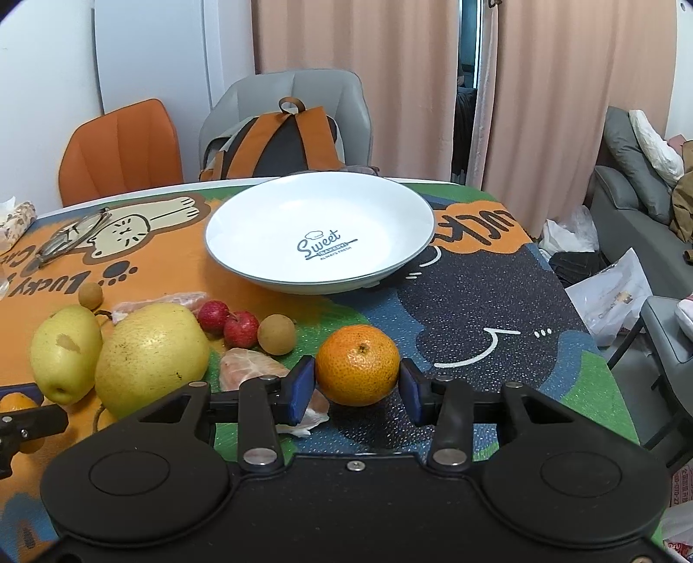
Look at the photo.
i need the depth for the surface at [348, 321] Approximately 234 millimetres.
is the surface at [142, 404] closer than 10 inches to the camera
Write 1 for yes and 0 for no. 1
